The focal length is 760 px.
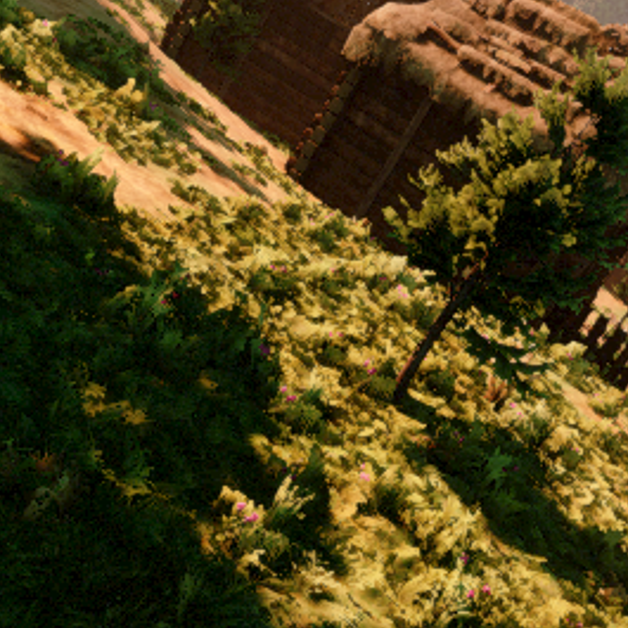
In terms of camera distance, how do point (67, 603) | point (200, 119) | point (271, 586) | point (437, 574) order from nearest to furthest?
1. point (67, 603)
2. point (271, 586)
3. point (437, 574)
4. point (200, 119)

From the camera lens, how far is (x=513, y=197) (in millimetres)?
5965

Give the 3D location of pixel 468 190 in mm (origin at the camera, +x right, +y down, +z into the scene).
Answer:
(1531, -1226, 7259)

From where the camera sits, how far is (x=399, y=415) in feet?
22.5

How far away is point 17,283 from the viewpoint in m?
5.18

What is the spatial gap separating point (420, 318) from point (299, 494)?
5616 mm

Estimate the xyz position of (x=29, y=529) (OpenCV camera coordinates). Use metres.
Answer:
(-1.18, 0.89, 3.36)

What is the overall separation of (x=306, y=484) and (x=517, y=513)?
2505 mm

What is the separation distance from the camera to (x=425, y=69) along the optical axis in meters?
14.7

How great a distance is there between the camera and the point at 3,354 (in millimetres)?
4543

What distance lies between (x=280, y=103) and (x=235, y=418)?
18359 mm

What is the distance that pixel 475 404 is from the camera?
8.22 meters

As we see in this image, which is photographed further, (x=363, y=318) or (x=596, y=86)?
(x=363, y=318)

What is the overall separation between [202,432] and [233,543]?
909mm

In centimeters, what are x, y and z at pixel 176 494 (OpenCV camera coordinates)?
(-71, 95, 420)

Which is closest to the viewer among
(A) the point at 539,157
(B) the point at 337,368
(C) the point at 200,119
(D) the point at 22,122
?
(A) the point at 539,157

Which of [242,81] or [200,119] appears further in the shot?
[242,81]

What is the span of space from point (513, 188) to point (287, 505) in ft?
10.4

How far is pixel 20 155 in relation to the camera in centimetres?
740

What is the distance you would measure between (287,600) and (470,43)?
538 inches

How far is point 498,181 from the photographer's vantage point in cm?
602

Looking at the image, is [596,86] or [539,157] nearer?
[596,86]

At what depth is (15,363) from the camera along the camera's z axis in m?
4.52
